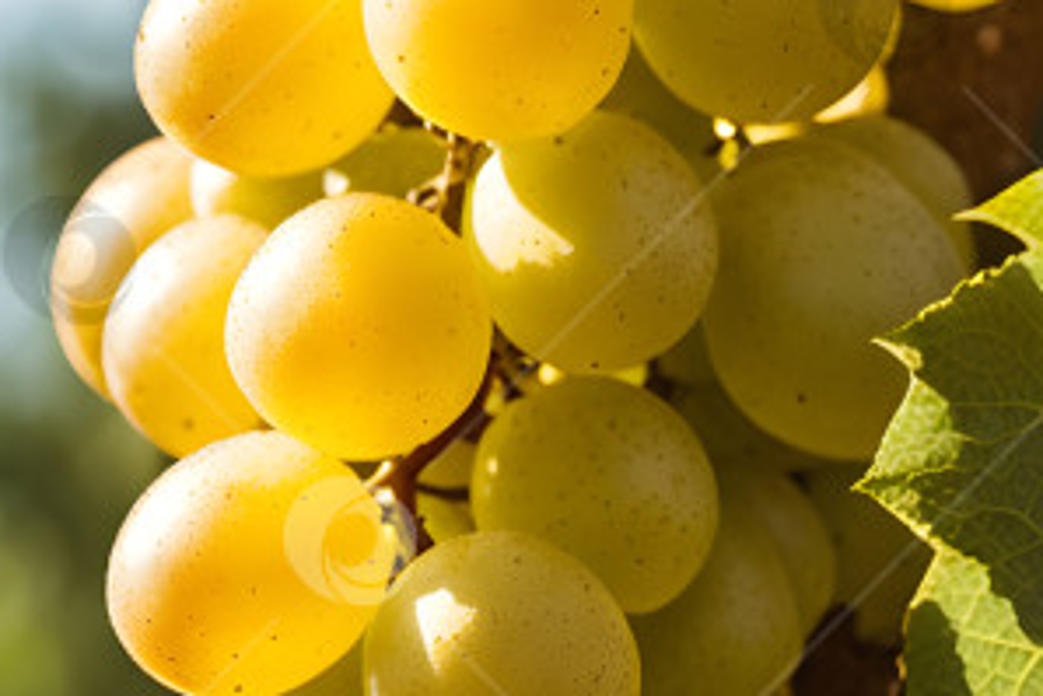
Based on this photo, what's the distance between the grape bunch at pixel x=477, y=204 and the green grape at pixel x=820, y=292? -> 0.024 metres
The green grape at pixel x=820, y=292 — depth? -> 0.207 metres
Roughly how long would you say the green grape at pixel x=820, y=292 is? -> 0.022 metres
